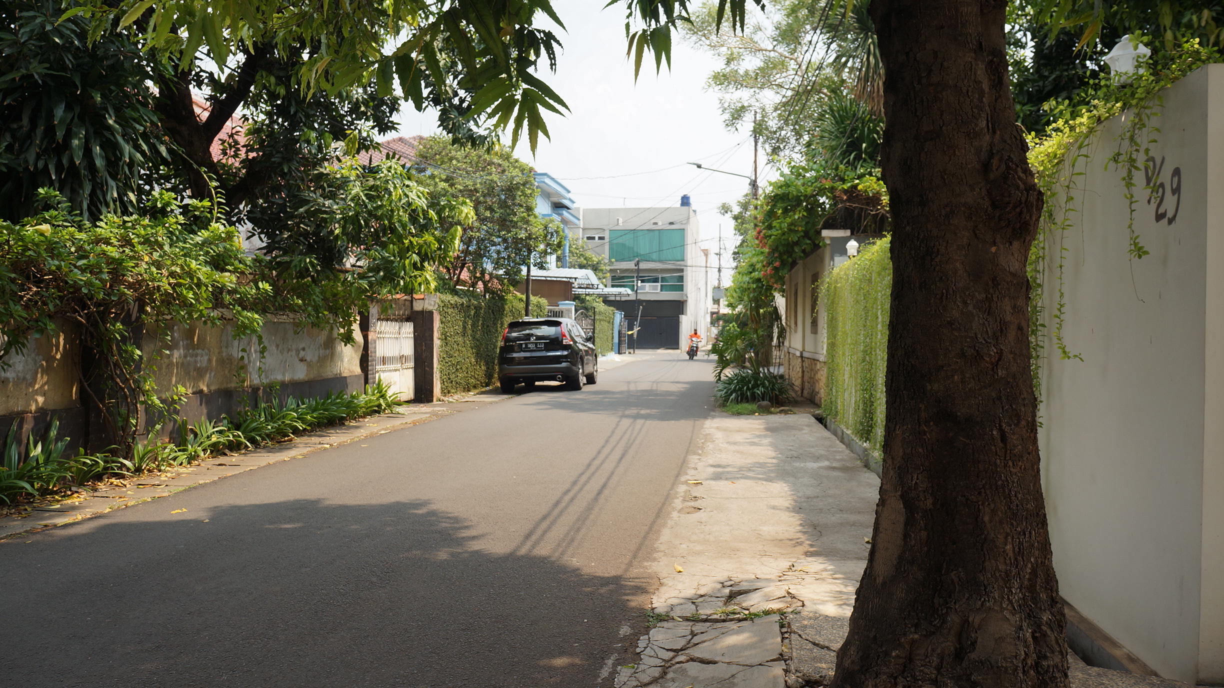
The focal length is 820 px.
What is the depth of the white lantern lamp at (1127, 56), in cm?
440.2
